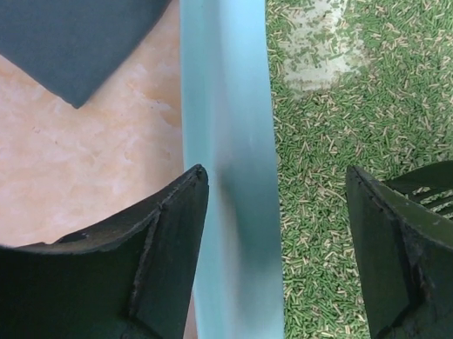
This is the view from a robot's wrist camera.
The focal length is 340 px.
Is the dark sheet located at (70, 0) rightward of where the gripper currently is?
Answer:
No.
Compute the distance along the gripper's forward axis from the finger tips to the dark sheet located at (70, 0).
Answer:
146 millimeters.
